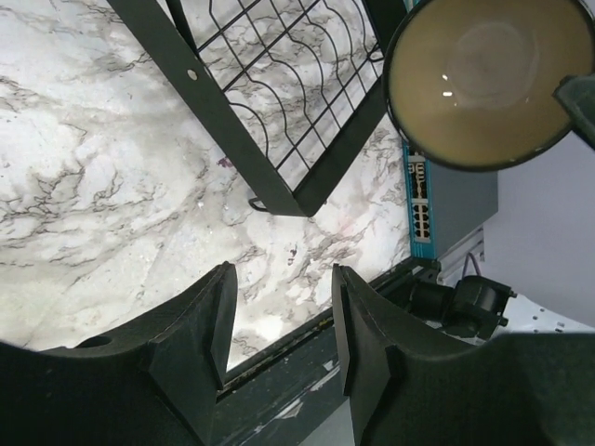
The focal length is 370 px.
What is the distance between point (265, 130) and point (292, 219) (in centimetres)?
10.7

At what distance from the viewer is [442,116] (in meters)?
0.27

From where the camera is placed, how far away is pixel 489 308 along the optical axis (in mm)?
509

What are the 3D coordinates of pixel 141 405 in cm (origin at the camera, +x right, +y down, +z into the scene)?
(-2.7, 3.1, 6.2)

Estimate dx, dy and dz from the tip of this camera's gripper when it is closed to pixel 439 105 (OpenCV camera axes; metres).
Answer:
(0.109, -0.109, 0.118)

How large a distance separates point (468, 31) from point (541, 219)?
2.104 feet

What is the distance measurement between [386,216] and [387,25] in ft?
0.85

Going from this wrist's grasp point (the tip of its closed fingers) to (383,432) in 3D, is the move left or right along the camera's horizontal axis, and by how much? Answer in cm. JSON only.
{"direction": "right", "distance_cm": 2.3}

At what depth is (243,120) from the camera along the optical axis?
363 millimetres

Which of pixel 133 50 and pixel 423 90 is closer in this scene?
pixel 423 90

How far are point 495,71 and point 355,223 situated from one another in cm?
28.9

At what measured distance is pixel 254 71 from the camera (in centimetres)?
36.8

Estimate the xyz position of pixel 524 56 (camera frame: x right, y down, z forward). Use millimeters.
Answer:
(140, -107, 224)

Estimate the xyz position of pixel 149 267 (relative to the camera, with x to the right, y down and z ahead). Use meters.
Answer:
(-0.129, 0.034, 0.310)

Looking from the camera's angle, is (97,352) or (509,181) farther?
(509,181)

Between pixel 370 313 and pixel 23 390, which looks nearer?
pixel 23 390

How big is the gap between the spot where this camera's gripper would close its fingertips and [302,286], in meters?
0.30

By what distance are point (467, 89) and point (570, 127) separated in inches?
2.75

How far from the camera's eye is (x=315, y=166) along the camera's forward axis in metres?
0.39

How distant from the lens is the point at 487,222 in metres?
0.81

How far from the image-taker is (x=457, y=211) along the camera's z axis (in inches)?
24.97

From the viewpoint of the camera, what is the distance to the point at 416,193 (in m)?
0.58

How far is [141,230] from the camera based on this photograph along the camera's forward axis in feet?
0.99

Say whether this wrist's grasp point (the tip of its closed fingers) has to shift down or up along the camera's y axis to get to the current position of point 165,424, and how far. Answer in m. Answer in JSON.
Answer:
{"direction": "down", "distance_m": 0.021}

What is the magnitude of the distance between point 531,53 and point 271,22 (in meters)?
0.26

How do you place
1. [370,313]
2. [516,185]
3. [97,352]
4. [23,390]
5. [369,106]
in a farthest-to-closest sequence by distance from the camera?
1. [516,185]
2. [369,106]
3. [370,313]
4. [97,352]
5. [23,390]

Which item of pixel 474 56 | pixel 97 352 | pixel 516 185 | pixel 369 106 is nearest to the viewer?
pixel 97 352
